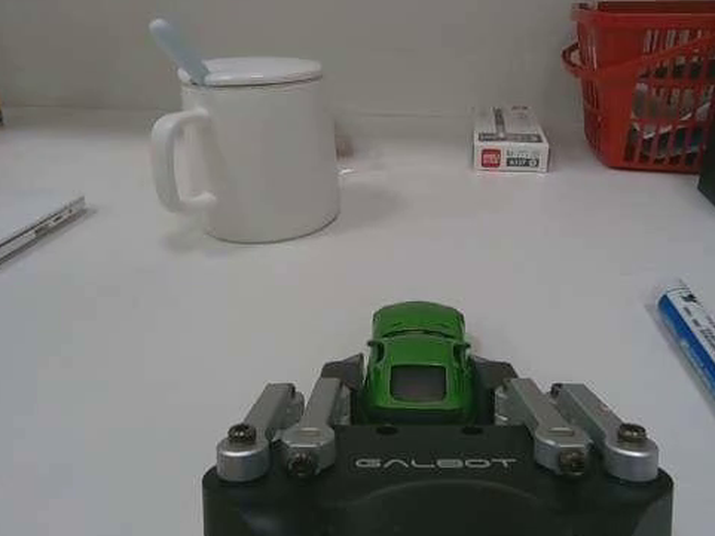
* **the red basket at (645, 82) depth value:** 15.5 inches
* **point (3, 282) observed depth:** 12.3 inches
* **farther from viewpoint point (596, 159) vs the toy car at (419, 354):** point (596, 159)
* **nearer the camera, point (626, 138) or point (246, 165):** point (246, 165)
* **deeper of point (344, 112) and point (73, 195):** point (344, 112)
* **estimated depth of point (149, 417):** 8.5 inches
